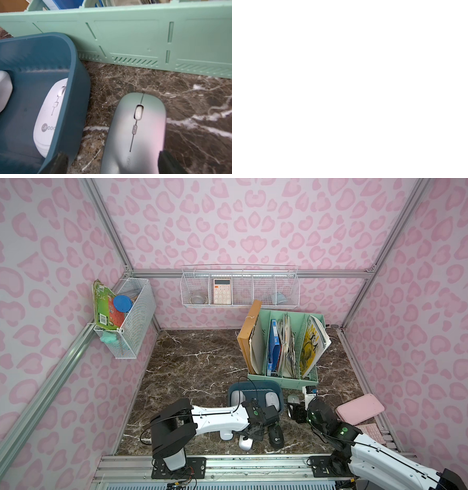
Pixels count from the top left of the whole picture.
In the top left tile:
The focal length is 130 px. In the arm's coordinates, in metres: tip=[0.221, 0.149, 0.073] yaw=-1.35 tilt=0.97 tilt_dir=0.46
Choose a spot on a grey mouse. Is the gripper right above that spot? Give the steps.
Grey mouse: at (134, 138)
Going straight down, the gripper lands at: (124, 159)
Gap right in the image: about 0.011 m
Gap up in the image: about 0.016 m
Image right, in the arm's axes = (cos(yaw), sin(yaw)) = (cos(-1.35), sin(-1.35)) = (0.219, -0.976)
Image up, in the arm's axes = (-sin(yaw), cos(yaw)) = (0.976, 0.219)
Move = gap right * image right + gap up * image up = 0.011 * (0.219, -0.976) + 0.016 * (0.976, 0.219) = (0.018, -0.007) m
New position = tip + move = (0.221, 0.149) + (0.018, -0.007) = (0.239, 0.142) m
Distance to move = sqrt(0.018^2 + (-0.007)^2) = 0.019 m
Lined up (within 0.02 m)? 0.019 < 0.02, so yes
